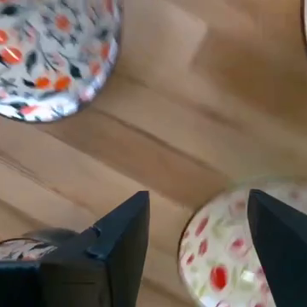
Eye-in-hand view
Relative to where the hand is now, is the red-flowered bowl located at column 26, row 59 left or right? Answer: For the red-flowered bowl located at column 26, row 59, it's left.
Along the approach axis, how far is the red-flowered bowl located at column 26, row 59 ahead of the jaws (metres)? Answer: 0.106 metres in the pointing direction.
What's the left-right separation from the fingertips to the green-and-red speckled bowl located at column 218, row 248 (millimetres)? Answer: It comes to 26 millimetres right.
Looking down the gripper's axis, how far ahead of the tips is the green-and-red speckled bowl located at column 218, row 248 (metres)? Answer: 0.098 metres.
